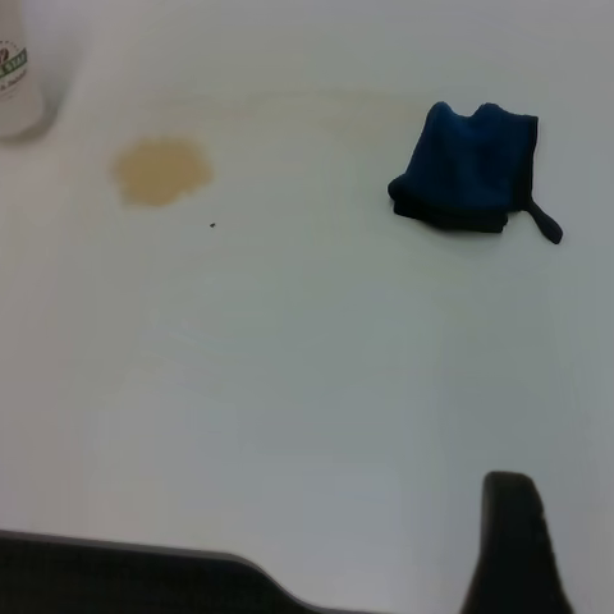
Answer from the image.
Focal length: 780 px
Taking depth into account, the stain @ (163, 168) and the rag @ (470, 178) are 0.25 meters apart.
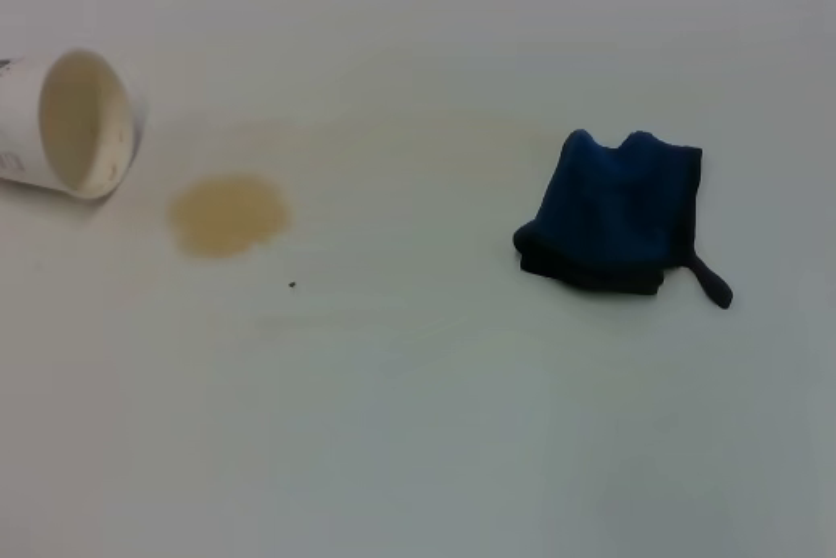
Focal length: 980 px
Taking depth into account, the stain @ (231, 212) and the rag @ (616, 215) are 0.24 meters apart.
